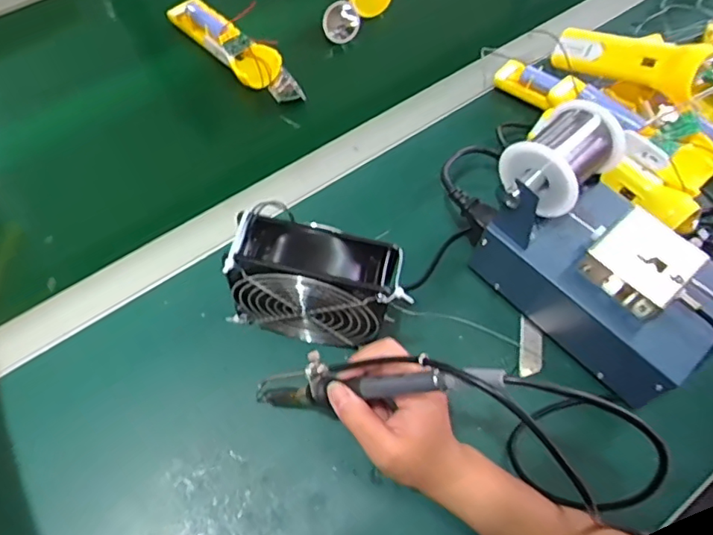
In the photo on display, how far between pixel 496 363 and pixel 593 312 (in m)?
0.09

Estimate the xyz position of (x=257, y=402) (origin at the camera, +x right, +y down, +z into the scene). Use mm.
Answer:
(-81, 110, 443)

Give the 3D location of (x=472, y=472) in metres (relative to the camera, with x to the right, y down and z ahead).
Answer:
(0.079, 0.141, 0.383)

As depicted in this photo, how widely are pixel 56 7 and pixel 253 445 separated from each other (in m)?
0.96

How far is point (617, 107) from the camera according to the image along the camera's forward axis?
52.7 centimetres

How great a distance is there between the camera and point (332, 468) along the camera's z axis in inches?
16.75

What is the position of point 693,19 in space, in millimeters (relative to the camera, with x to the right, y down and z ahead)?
(404, -299, 687)

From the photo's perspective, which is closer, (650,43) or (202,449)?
(202,449)

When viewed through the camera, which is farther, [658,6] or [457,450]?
[658,6]

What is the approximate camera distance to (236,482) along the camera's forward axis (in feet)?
1.36

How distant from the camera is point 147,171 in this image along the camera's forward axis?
3.757 feet

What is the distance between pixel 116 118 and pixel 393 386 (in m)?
0.99

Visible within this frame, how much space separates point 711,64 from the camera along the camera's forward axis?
0.57m

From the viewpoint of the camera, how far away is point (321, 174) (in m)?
0.56

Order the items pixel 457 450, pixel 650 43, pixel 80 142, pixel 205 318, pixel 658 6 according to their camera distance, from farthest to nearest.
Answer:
pixel 80 142 → pixel 658 6 → pixel 650 43 → pixel 205 318 → pixel 457 450

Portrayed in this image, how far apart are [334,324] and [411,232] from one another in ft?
0.64

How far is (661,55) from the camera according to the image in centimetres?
53.7

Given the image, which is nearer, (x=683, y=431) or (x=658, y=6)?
(x=683, y=431)

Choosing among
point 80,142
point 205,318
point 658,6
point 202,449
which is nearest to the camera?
point 202,449

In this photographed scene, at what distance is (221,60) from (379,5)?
0.21 meters

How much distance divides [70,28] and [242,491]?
38.31 inches

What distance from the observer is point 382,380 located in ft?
1.15

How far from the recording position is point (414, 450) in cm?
35.3
